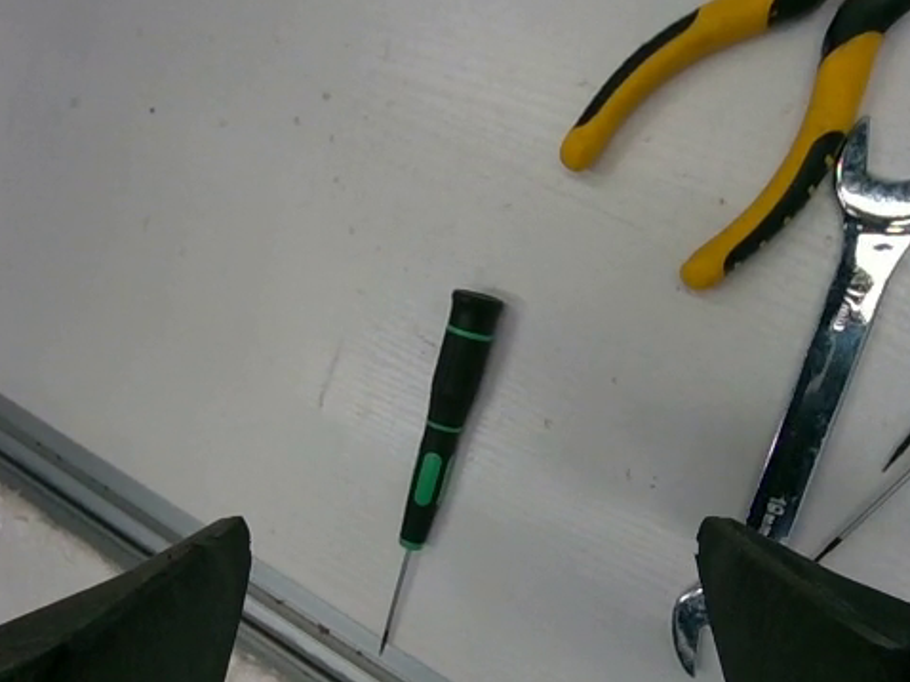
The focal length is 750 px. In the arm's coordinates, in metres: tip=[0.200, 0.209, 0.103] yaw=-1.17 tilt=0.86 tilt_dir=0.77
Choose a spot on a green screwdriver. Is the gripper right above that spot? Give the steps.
Green screwdriver: at (476, 311)
Going straight down, the gripper lands at: (607, 467)
Error right in the image ~ -0.041 m
Error up in the image ~ 0.054 m
Image right, in the arm's axes = (cos(yaw), sin(yaw)) = (cos(-1.17), sin(-1.17)) = (0.390, -0.921)
Image up, in the arm's axes = (-sin(yaw), cos(yaw)) = (0.921, 0.390)
Move = error right * image right + error up * image up = -0.041 * (0.390, -0.921) + 0.054 * (0.921, 0.390) = (0.034, 0.059) m
New position = tip + move = (0.200, 0.209) + (0.034, 0.059) = (0.234, 0.268) m
Distance to move = sqrt(0.034**2 + 0.059**2) = 0.068 m
Lined up (within 0.02 m)? 0.068 >= 0.02, so no
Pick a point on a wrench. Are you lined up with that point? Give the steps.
Wrench: at (886, 214)
Going straight down, the gripper lands at: (607, 467)
Error right in the image ~ 0.084 m
Error up in the image ~ 0.077 m
Image right, in the arm's axes = (cos(yaw), sin(yaw)) = (cos(-1.17), sin(-1.17)) = (0.390, -0.921)
Image up, in the arm's axes = (-sin(yaw), cos(yaw)) = (0.921, 0.390)
Move = error right * image right + error up * image up = 0.084 * (0.390, -0.921) + 0.077 * (0.921, 0.390) = (0.104, -0.047) m
New position = tip + move = (0.200, 0.209) + (0.104, -0.047) = (0.304, 0.162) m
Distance to move = sqrt(0.104**2 + (-0.047)**2) = 0.114 m
Lined up (within 0.02 m)? 0.114 >= 0.02, so no
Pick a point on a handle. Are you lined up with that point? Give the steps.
Handle: at (861, 23)
Going straight down, the gripper lands at: (607, 467)
Error right in the image ~ 0.076 m
Error up in the image ~ 0.128 m
Image right, in the arm's axes = (cos(yaw), sin(yaw)) = (cos(-1.17), sin(-1.17)) = (0.390, -0.921)
Image up, in the arm's axes = (-sin(yaw), cos(yaw)) = (0.921, 0.390)
Move = error right * image right + error up * image up = 0.076 * (0.390, -0.921) + 0.128 * (0.921, 0.390) = (0.148, -0.020) m
New position = tip + move = (0.200, 0.209) + (0.148, -0.020) = (0.348, 0.189) m
Distance to move = sqrt(0.148**2 + (-0.020)**2) = 0.149 m
Lined up (within 0.02 m)? 0.149 >= 0.02, so no
